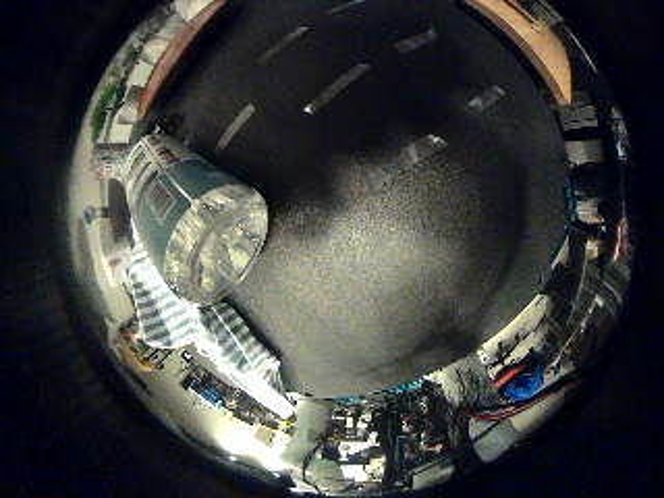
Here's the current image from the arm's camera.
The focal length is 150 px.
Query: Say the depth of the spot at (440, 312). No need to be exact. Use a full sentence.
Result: The distance from the camera to the spot at (440, 312) is 0.10 meters.
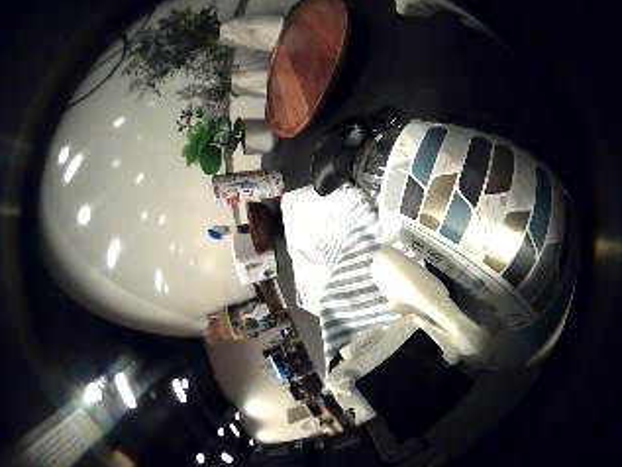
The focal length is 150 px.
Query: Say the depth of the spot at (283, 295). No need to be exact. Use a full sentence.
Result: The distance from the camera to the spot at (283, 295) is 0.78 meters.
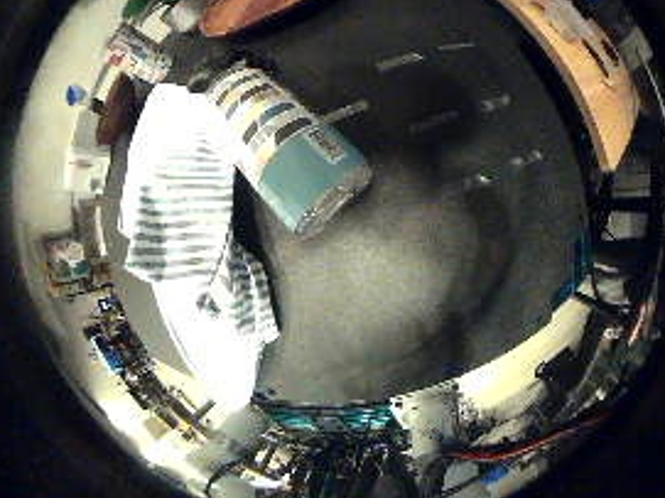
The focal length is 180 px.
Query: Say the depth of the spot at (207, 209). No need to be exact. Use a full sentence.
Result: The distance from the camera to the spot at (207, 209) is 0.16 meters.
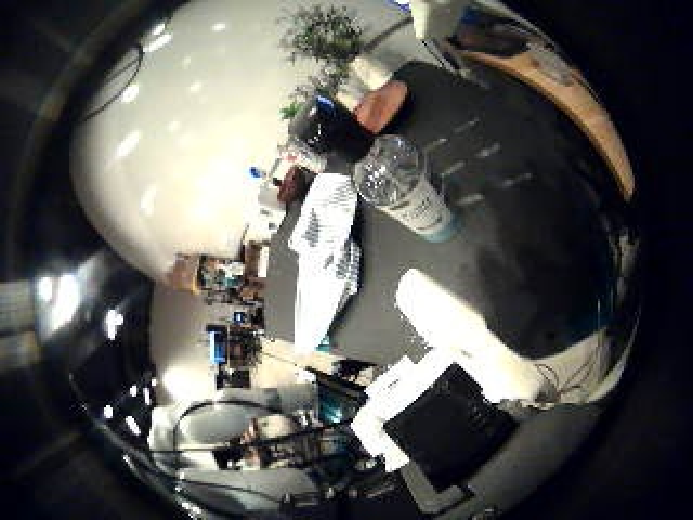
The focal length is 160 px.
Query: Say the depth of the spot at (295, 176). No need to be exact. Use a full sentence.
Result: The distance from the camera to the spot at (295, 176) is 0.62 meters.
